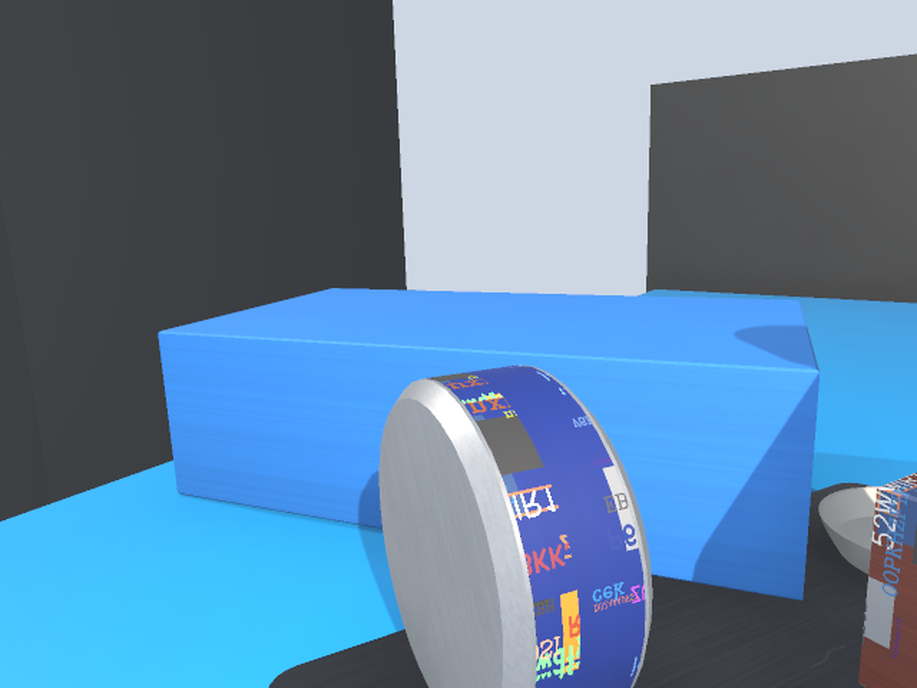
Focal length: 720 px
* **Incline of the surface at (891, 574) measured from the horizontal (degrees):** 90°
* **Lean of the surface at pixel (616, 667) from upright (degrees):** 12°
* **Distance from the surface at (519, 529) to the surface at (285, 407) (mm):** 169 mm
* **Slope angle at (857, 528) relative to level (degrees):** 0°
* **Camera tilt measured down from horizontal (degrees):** 12°
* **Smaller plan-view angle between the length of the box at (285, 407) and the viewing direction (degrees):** 67°
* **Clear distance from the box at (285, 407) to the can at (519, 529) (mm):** 32 mm
